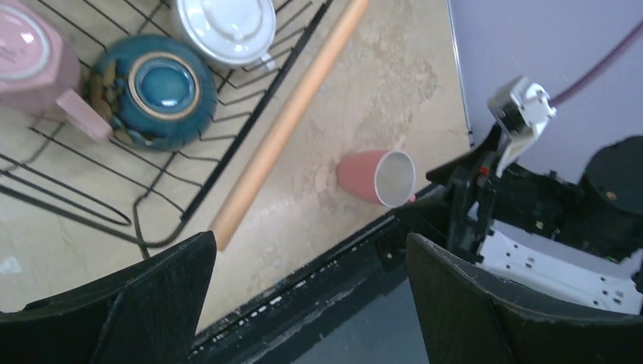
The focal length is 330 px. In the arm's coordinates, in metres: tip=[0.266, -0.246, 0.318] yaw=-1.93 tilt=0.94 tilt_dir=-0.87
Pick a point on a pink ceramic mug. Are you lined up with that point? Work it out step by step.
Pink ceramic mug: at (41, 72)
Going straight down, the gripper lands at: (231, 209)
Error right in the image ≈ -0.111 m
Error up in the image ≈ 0.094 m
Image right, in the arm's axes = (cos(yaw), sin(yaw)) = (cos(-1.93), sin(-1.93)) = (-0.352, -0.936)
Image up, in the arm's axes = (-sin(yaw), cos(yaw)) = (0.936, -0.352)
Move = error right * image right + error up * image up = -0.111 * (-0.352, -0.936) + 0.094 * (0.936, -0.352) = (0.127, 0.071) m
Goal = tip + move = (0.266, -0.246) + (0.127, 0.071) = (0.393, -0.175) m
Length of the move = sqrt(0.127^2 + 0.071^2) = 0.145 m
Lined up (within 0.02 m)? 0.145 >= 0.02, so no
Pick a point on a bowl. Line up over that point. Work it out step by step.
Bowl: at (152, 87)
Going straight down, the gripper lands at: (231, 209)
Error right in the image ≈ -0.040 m
Error up in the image ≈ 0.103 m
Image right, in the arm's axes = (cos(yaw), sin(yaw)) = (cos(-1.93), sin(-1.93)) = (-0.352, -0.936)
Image up, in the arm's axes = (-sin(yaw), cos(yaw)) = (0.936, -0.352)
Move = error right * image right + error up * image up = -0.040 * (-0.352, -0.936) + 0.103 * (0.936, -0.352) = (0.110, 0.001) m
Goal = tip + move = (0.266, -0.246) + (0.110, 0.001) = (0.376, -0.245) m
Length of the move = sqrt(0.110^2 + 0.001^2) = 0.110 m
Lined up before the move (within 0.02 m)? 0.110 >= 0.02, so no
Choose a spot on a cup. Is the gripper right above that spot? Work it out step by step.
Cup: at (384, 181)
Going straight down, the gripper lands at: (231, 209)
Error right in the image ≈ 0.290 m
Error up in the image ≈ 0.008 m
Image right, in the arm's axes = (cos(yaw), sin(yaw)) = (cos(-1.93), sin(-1.93)) = (-0.352, -0.936)
Image up, in the arm's axes = (-sin(yaw), cos(yaw)) = (0.936, -0.352)
Move = error right * image right + error up * image up = 0.290 * (-0.352, -0.936) + 0.008 * (0.936, -0.352) = (-0.095, -0.274) m
Goal = tip + move = (0.266, -0.246) + (-0.095, -0.274) = (0.171, -0.520) m
Length of the move = sqrt((-0.095)^2 + (-0.274)^2) = 0.290 m
Lined up (within 0.02 m)? 0.290 >= 0.02, so no
